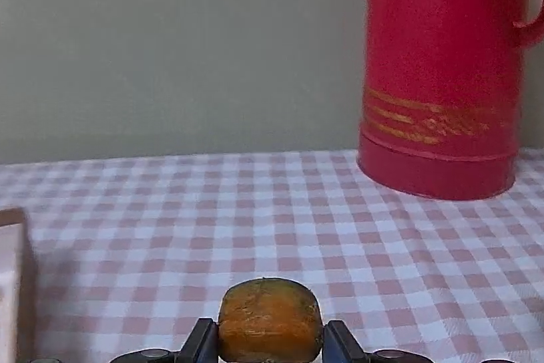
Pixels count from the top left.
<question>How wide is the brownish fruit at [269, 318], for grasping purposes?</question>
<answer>~3.0 cm.</answer>
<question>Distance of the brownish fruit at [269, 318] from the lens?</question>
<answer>~14.1 cm.</answer>
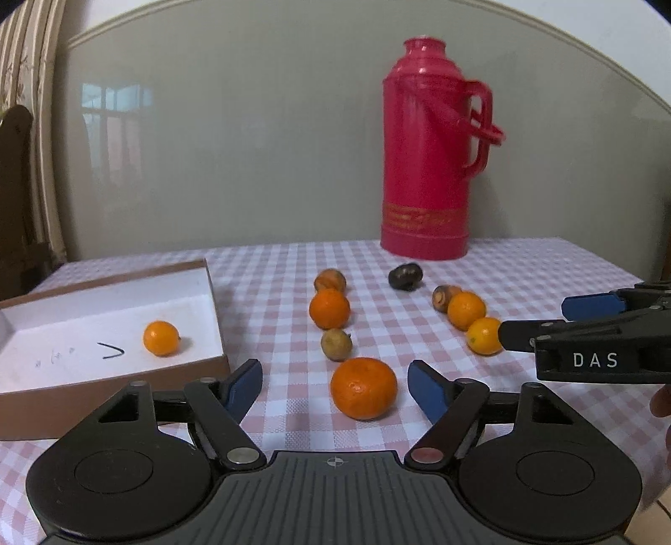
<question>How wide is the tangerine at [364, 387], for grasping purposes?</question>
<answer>~4.1 cm.</answer>
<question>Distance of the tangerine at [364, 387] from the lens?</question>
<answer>~17.6 cm.</answer>
